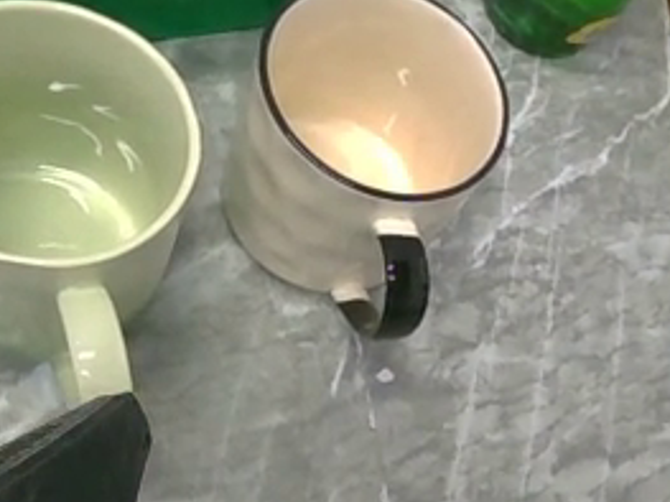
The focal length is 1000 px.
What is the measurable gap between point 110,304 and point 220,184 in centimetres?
12.5

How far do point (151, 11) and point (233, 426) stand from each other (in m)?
0.163

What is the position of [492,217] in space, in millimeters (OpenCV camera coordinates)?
(70, -14, 435)

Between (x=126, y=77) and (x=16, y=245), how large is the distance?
0.081 meters

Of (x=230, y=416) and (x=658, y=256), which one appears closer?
(x=230, y=416)

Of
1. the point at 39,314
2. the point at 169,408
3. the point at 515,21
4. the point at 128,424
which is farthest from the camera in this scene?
the point at 515,21

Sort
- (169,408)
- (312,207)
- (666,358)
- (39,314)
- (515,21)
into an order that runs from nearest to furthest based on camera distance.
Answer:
(39,314), (312,207), (169,408), (666,358), (515,21)

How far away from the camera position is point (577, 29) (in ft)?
1.508

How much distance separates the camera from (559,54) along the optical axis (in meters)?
0.485

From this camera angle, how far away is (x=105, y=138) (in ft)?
1.158

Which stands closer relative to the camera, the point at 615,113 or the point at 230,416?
the point at 230,416

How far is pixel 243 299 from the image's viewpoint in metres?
0.384

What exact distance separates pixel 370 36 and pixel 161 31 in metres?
0.094

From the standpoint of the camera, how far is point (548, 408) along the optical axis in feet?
1.307

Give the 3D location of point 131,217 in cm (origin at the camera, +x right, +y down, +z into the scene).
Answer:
(-7.3, -1.2, 37.7)

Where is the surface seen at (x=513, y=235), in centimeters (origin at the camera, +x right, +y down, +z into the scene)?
(7.8, -0.7, 43.3)

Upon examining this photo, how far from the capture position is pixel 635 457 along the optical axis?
1.311 feet

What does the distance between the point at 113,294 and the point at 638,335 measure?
0.771ft

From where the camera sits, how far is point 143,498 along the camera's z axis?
34.1 cm

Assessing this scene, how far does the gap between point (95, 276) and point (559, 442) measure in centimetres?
20.1

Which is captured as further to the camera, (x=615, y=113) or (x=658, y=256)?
(x=615, y=113)

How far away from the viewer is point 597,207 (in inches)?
17.88

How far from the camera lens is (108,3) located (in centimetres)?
38.4
